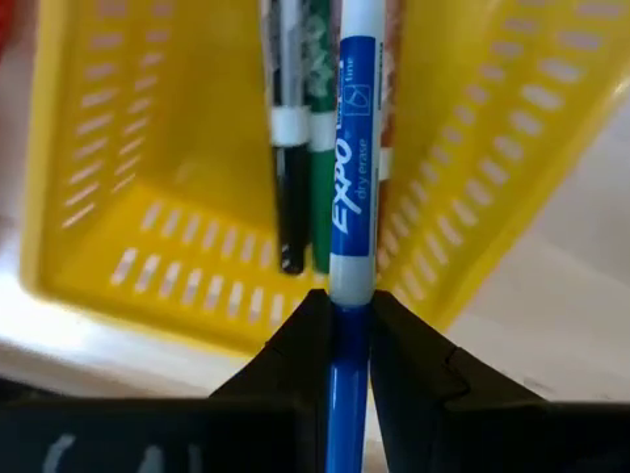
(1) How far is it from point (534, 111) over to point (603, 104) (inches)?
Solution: It's about 0.7 in.
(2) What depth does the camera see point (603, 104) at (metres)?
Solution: Close to 0.086 m.
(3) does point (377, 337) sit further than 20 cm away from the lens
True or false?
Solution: false
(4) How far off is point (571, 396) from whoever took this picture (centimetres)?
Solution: It's roughly 22.4 cm from the lens.
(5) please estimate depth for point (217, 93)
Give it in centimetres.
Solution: Roughly 14.0 cm from the viewpoint.
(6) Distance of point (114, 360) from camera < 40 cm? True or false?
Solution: true
